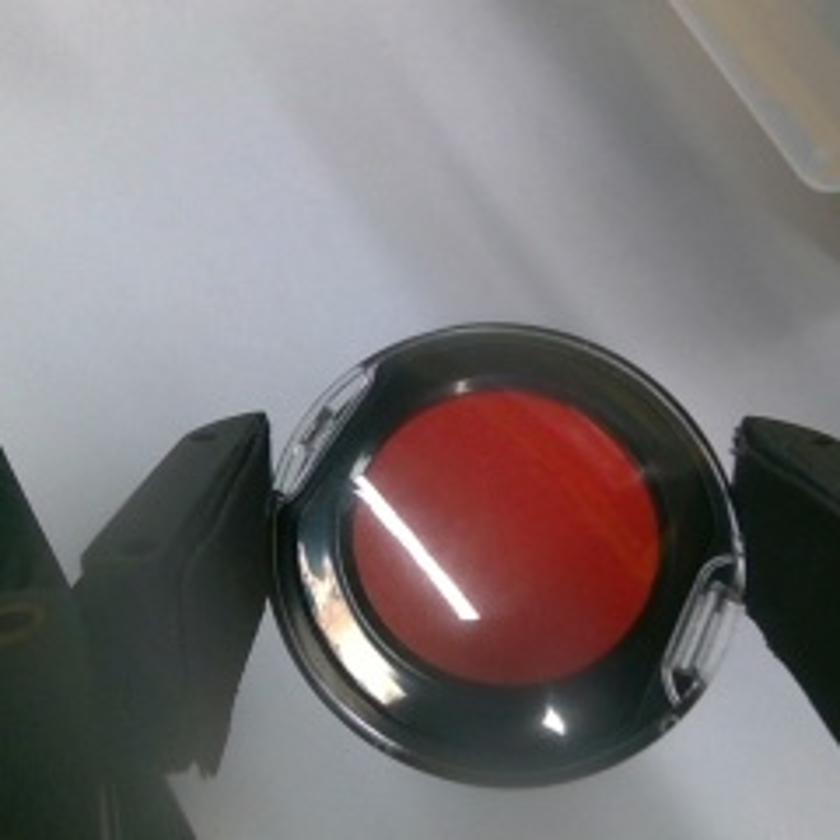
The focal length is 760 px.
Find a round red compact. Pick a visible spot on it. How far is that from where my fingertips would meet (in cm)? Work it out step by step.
Where the fingertips would meet: at (491, 477), depth ≈ 11.2 cm
Round red compact: at (505, 533), depth ≈ 8.7 cm
Ahead = object depth - fingertip depth = 8.7 - 11.2 = -2.5 cm
Right of the fingertips ≈ 0.0 cm
Down from the fingertips ≈ 0.5 cm
Distance = sqrt(ahead^2 + right^2 + down^2) = sqrt((-2.5)^2 + 0.0^2 + 0.5^2) = 2.5 cm
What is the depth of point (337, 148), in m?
0.274
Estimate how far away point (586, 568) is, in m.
0.087
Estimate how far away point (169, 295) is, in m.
0.274
